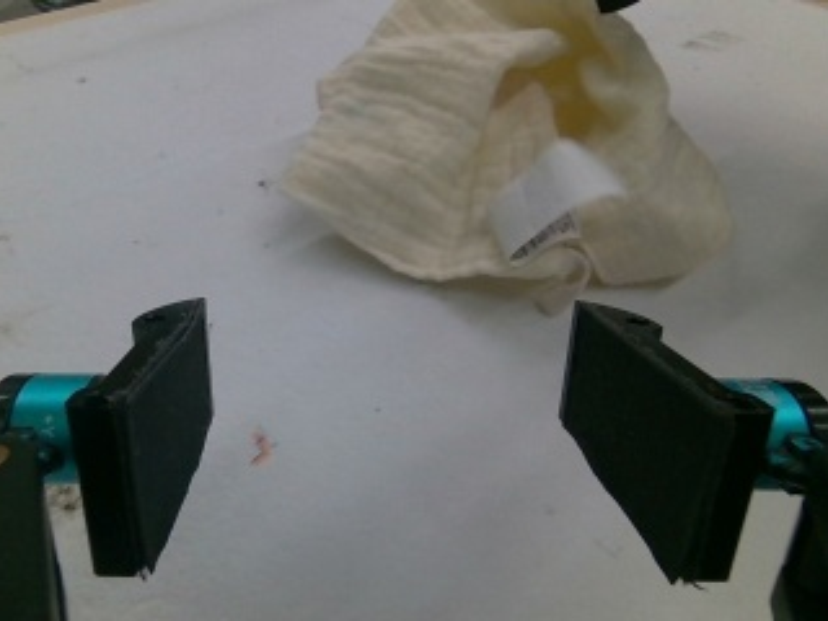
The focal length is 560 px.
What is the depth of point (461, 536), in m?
0.158
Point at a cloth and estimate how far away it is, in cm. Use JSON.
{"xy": [479, 81], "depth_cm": 21.2}
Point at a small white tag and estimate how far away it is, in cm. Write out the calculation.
Pixel: (567, 179)
Edge pixels: (502, 246), (599, 160)
Span in pixels = sqrt((599 - 502)**2 + (246 - 160)**2) = 130 px
True span ~ 4.8 cm
Depth = focal length * true span / span in pixels = 560 * 4.8 / 130 = 20.7 cm
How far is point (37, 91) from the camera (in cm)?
32.2
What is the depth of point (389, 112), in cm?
22.2
